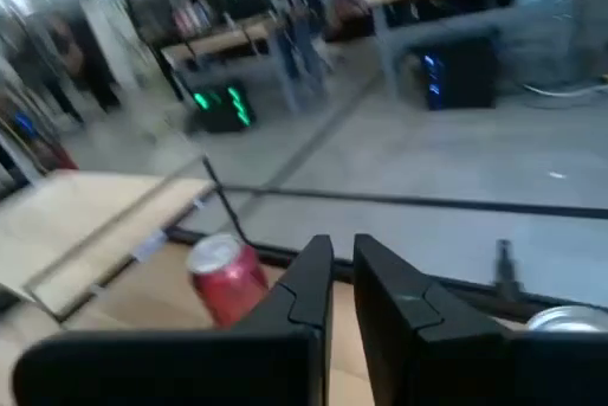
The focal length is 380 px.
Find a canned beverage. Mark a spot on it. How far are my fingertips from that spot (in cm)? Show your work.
Where the fingertips would meet: pixel (341, 258), depth ≈ 10.9 cm
Canned beverage: pixel (228, 279), depth ≈ 34.2 cm
Forward = object depth - fingertip depth = 34.2 - 10.9 = 23.3 cm
Right of the fingertips ≈ -7.7 cm
Down from the fingertips ≈ 5.9 cm
Total distance = √(forward² + right² + down²) = √(23.3² + (-7.7)² + 5.9²) = 25.2 cm
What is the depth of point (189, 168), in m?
3.149
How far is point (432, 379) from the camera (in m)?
0.058
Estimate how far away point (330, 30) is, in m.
3.765
